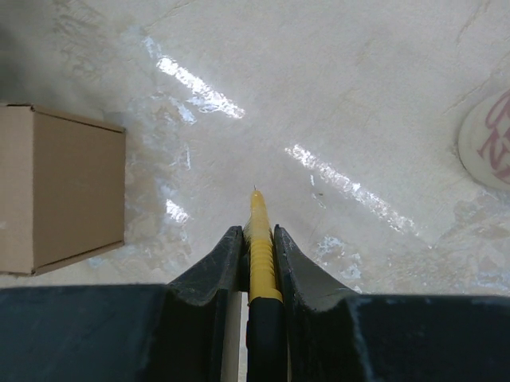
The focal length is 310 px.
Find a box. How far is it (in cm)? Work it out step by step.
Pixel: (62, 158)
Edges: (62, 112), (62, 266)
Apparent size = 266 - 112 = 154 px
Actual size: about 10.9 cm
Depth = focal length * actual size / apparent size = 310 * 10.9 / 154 = 21.9 cm
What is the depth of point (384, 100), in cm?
26.5
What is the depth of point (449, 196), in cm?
26.1
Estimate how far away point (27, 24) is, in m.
0.30
